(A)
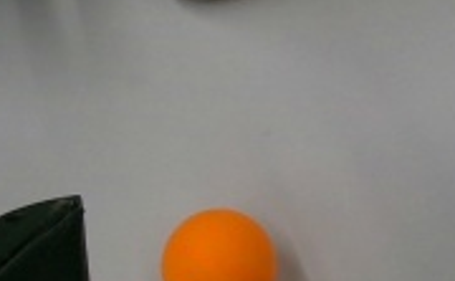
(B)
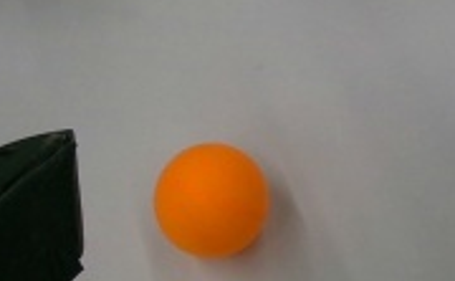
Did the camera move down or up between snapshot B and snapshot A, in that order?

up

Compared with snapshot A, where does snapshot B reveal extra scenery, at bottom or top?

bottom

